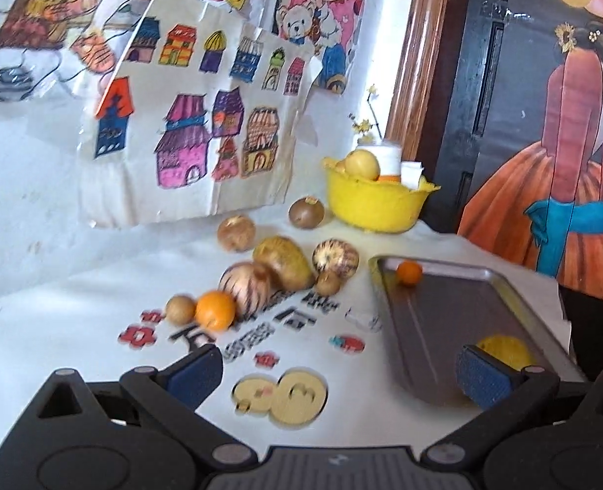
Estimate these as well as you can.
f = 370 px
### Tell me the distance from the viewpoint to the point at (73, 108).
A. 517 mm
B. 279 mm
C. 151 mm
B

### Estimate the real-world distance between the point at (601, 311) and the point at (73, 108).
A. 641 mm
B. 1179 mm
B

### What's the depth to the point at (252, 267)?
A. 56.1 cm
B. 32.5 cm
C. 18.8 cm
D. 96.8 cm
B

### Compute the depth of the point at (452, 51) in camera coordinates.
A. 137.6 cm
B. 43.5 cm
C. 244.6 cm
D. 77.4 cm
D

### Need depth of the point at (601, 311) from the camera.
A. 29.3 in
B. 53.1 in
A

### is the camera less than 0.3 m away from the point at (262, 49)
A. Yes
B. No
B

